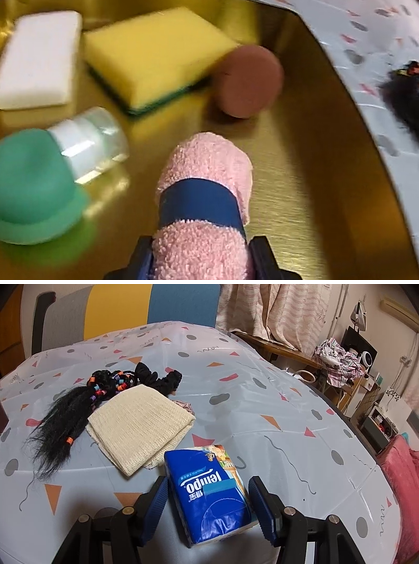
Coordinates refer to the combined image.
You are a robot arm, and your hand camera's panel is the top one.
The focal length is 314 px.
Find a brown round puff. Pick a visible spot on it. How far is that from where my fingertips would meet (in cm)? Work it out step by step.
Where the fingertips would meet: at (201, 242), depth ≈ 13.1 cm
Brown round puff: at (249, 80), depth ≈ 20.8 cm
Forward = object depth − fingertip depth = 20.8 − 13.1 = 7.7 cm
Right of the fingertips ≈ 3.2 cm
Down from the fingertips ≈ -8.9 cm
Distance = √(forward² + right² + down²) = √(7.7² + 3.2² + (-8.9)²) = 12.2 cm
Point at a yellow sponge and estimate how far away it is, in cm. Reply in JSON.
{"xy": [153, 54], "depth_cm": 20.3}
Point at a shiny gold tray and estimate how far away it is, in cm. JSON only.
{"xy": [312, 162], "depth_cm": 22.7}
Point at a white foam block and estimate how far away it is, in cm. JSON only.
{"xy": [38, 67], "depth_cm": 19.6}
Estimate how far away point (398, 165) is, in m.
0.261
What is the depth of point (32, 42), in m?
0.206
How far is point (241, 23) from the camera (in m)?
0.275
